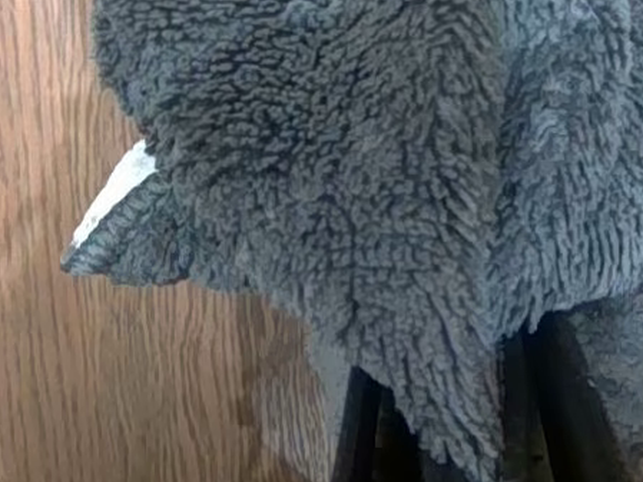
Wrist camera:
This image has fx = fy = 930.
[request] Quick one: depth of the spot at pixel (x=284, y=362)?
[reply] 51.5cm
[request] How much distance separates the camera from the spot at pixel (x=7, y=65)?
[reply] 46.7cm
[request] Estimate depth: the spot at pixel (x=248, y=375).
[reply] 51.8cm
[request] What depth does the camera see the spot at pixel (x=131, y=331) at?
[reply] 51.3cm
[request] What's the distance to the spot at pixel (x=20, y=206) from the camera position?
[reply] 49.2cm
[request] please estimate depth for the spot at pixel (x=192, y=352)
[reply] 51.6cm
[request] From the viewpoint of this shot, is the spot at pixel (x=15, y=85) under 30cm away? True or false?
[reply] false
